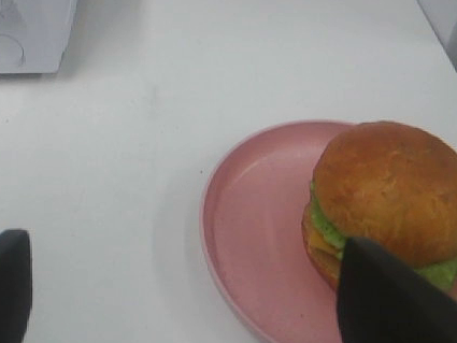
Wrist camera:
Gripper needs to go left or right to reach the burger @ [396, 196]?
=> To grasp the burger @ [396, 196], the jaws have to slide right.
Along the direction of approach, how far does the burger @ [396, 196] lie ahead of the tips?
=> In the gripper's forward direction, the gap from the tips to the burger @ [396, 196] measures 17.2 centimetres.
left or right to line up w/ the round pink plate @ [260, 237]?
=> Aligning the TCP with the round pink plate @ [260, 237] requires a shift to the right.
